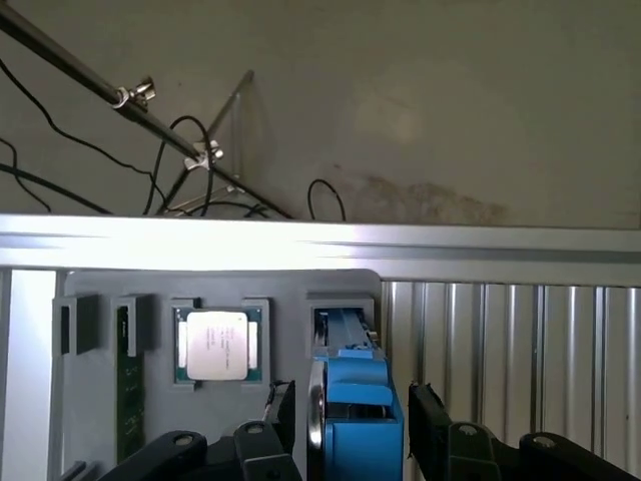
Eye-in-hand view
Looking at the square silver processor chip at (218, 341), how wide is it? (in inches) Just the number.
1.7
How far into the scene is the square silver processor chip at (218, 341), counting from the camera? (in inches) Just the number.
9.4
